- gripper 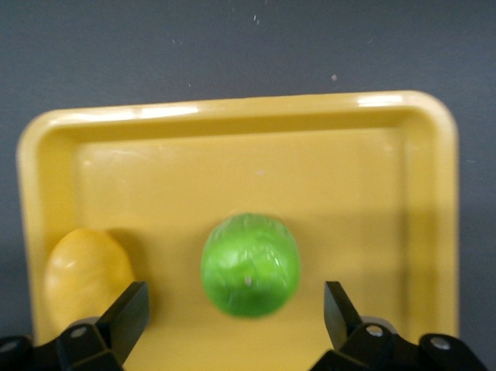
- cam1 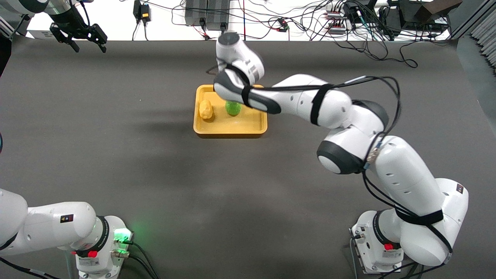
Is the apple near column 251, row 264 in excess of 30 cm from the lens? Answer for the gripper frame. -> No
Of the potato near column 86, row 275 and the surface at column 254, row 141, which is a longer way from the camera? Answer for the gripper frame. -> The surface at column 254, row 141
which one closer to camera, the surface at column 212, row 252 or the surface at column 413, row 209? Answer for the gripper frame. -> The surface at column 212, row 252
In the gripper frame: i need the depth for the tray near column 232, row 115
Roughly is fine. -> 22 cm
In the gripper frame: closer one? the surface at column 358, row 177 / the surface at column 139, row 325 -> The surface at column 139, row 325
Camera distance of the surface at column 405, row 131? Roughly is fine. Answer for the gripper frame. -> 24 cm
